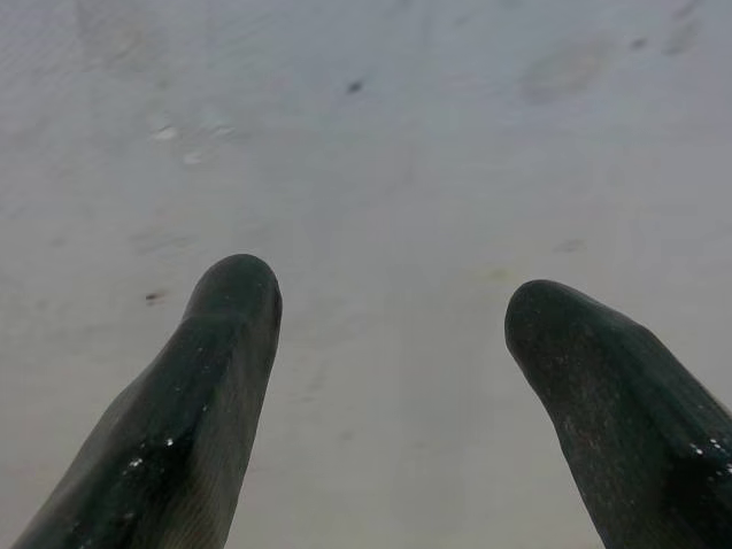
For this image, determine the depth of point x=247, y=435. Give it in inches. About 3.1 inches from the camera.
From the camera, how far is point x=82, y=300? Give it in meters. 0.396 meters.
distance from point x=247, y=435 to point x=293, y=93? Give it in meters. Roughly 0.316 meters in a straight line.
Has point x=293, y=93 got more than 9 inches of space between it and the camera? Yep
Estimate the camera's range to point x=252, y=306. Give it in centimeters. Roughly 8.3 centimeters from the viewpoint.
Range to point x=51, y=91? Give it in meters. Point x=51, y=91 sits about 0.323 meters away.
